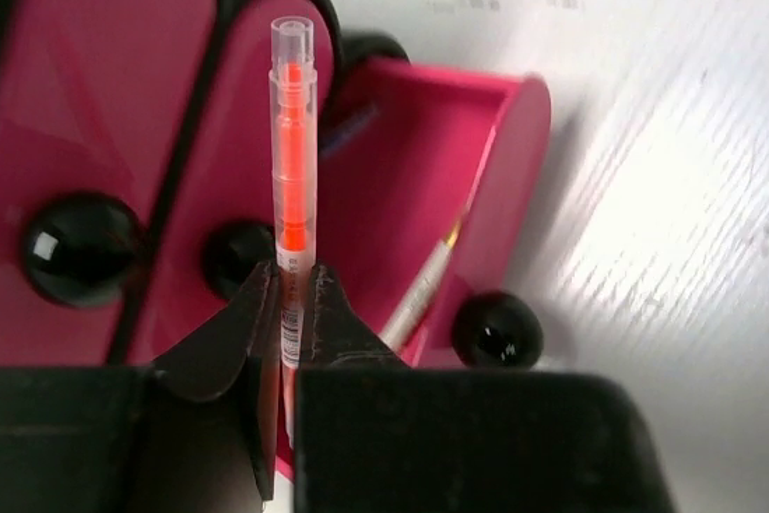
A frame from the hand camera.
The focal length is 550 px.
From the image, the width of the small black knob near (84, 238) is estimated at 1 inch.
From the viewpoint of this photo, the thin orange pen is 4 inches away.
